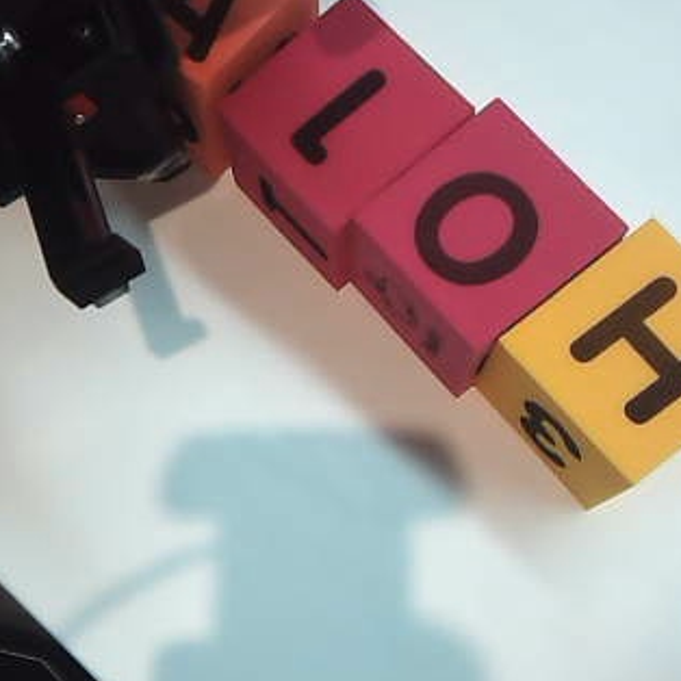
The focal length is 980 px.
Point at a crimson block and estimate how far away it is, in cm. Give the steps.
Pixel: (335, 116)
Edges: (267, 61), (386, 180)
Apparent size = sqrt((386 - 267)**2 + (180 - 61)**2) = 168 px
Real size ~ 4.8 cm
Depth = focal length * real size / apparent size = 980 * 4.8 / 168 = 28.0 cm
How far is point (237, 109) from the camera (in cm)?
27.3
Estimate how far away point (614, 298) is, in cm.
24.8
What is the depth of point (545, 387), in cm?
24.8
